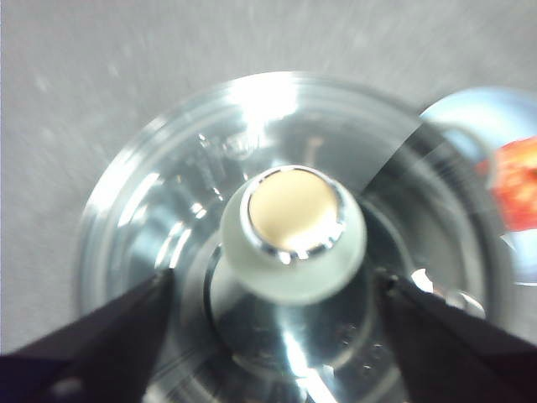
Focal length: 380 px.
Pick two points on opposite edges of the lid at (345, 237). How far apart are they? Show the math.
Actual size ≈ 24.3 cm
Opposite edges: (81, 236), (499, 238)
Apparent size = √((499 - 81)² + (238 - 236)²) = 418 px
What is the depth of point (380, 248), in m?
0.29
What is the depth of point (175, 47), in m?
0.47
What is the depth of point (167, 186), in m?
0.26
